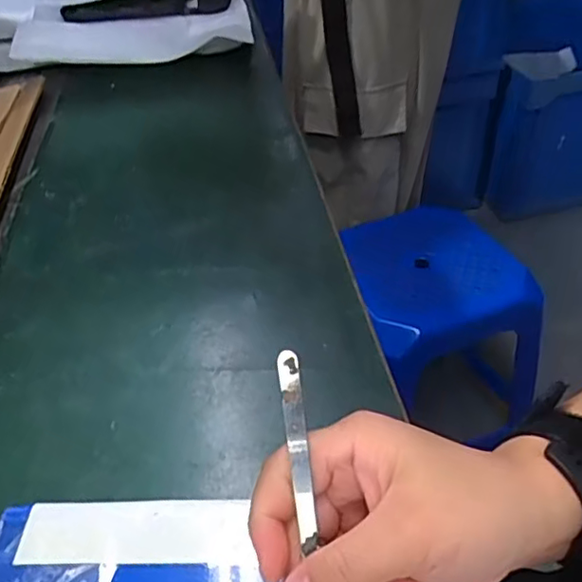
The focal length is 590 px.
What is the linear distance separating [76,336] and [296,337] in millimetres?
144

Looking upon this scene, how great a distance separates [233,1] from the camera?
0.73m

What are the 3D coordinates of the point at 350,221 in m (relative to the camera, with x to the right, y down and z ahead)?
(0.100, -0.118, 1.008)

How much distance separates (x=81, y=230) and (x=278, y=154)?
201 millimetres

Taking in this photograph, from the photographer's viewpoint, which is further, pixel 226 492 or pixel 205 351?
pixel 205 351

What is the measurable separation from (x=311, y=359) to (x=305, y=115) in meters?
0.63

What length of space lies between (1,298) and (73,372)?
0.332 ft

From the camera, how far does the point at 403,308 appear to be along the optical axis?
2.722ft

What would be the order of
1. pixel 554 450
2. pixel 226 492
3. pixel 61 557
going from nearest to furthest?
pixel 554 450 < pixel 61 557 < pixel 226 492

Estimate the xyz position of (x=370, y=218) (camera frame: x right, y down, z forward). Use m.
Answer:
(0.133, -0.122, 1.002)

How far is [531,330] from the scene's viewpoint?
2.861 ft

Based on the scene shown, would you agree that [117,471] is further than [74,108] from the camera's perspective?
No

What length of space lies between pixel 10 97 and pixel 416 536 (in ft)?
2.16

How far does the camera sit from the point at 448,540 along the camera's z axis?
20.0cm

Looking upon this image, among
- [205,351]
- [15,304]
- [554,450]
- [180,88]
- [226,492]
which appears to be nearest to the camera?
[554,450]

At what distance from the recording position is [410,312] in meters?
0.83

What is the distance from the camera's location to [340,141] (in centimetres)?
90.4

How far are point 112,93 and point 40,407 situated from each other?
19.21 inches

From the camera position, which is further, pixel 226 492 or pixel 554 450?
pixel 226 492

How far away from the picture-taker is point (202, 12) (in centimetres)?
72.6

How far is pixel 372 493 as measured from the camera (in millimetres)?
220

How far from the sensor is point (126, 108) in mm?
699

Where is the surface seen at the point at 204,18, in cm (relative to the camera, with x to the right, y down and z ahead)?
(-10.5, -33.0, 71.5)
